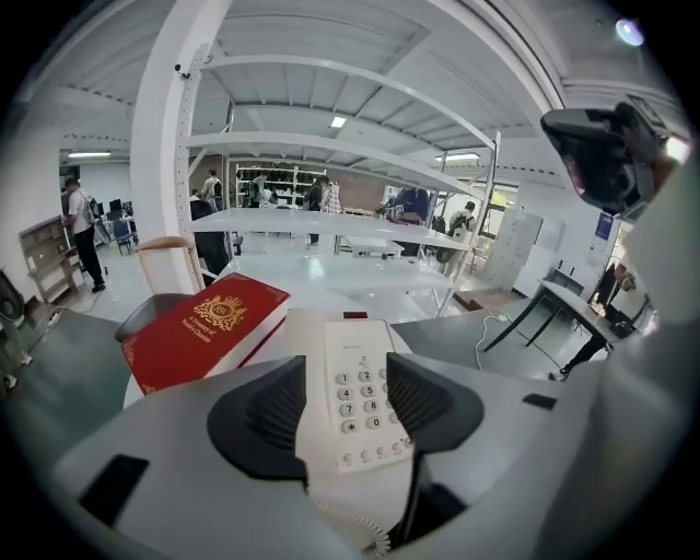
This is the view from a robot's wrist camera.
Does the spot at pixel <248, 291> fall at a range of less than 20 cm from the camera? Nope
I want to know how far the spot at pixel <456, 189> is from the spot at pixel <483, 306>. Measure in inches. ~71.3 in
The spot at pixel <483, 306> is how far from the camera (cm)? ~194.3 cm
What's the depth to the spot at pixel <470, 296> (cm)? ~224.6 cm
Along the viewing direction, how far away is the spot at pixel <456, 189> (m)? ~1.004 m
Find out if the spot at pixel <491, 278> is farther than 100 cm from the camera Yep
